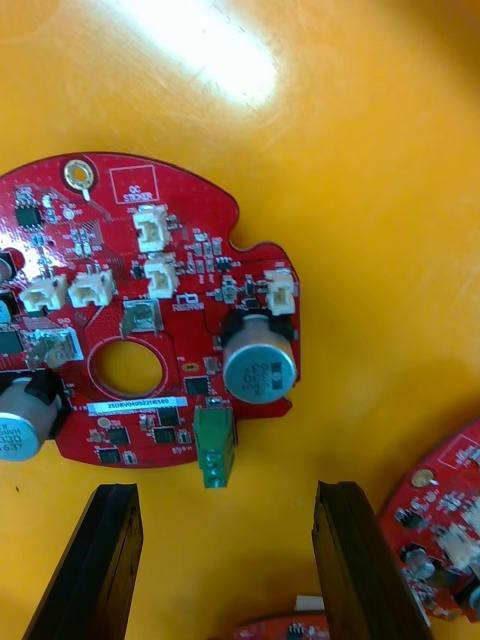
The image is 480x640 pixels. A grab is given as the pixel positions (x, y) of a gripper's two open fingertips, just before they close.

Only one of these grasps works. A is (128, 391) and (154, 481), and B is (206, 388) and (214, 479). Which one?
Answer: B

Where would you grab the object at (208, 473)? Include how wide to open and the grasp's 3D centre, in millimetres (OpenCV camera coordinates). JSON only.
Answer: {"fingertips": [[159, 439], [273, 434]], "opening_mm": 32, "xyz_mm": [-4, 36, 110]}

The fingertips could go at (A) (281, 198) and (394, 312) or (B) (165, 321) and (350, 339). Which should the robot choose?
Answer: B

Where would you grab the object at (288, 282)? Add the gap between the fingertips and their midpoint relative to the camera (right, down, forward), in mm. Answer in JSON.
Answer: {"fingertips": [[206, 282], [324, 372]], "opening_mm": 38, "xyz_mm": [9, 5, 94]}

